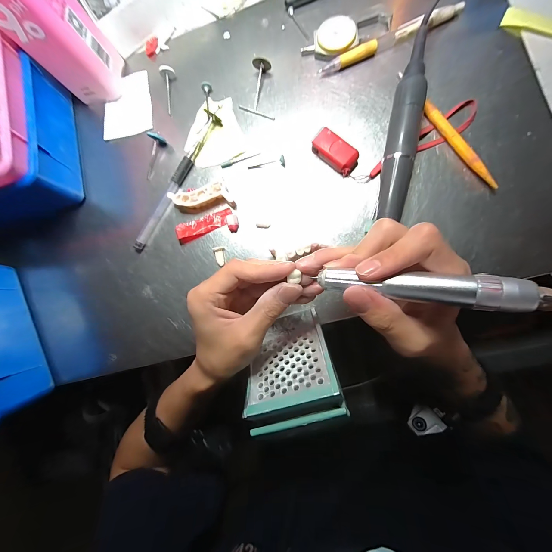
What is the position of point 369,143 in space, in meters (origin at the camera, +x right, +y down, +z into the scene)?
(0.092, -0.130, 0.245)

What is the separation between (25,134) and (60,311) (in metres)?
0.188

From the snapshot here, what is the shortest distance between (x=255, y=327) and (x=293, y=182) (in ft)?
0.518

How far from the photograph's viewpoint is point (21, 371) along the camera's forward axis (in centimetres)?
25.9

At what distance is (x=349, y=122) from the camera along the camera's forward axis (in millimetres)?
253

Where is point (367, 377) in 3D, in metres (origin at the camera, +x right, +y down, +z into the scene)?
(0.127, 0.142, 0.350)

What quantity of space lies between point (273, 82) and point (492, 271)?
289mm

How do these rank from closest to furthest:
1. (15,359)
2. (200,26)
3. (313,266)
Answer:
(313,266)
(15,359)
(200,26)

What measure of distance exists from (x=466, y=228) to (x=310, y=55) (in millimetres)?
237

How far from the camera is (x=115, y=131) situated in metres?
0.296

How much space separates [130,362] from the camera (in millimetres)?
279

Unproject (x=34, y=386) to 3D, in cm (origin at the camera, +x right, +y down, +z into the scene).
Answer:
(-25.6, 11.7, 26.5)

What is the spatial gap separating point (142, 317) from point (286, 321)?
0.162 metres

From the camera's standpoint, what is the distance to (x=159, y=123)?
28.9cm

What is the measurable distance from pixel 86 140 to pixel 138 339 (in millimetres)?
250

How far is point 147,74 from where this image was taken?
300 mm

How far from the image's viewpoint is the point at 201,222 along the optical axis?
0.874ft

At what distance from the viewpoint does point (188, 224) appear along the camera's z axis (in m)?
0.268

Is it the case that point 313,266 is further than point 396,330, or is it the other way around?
point 313,266

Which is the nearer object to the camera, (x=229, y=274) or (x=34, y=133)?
(x=229, y=274)

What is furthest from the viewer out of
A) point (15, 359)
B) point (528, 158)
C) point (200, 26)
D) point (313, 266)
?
point (200, 26)

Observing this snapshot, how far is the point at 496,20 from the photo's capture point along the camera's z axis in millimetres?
242

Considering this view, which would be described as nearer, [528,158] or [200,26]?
[528,158]
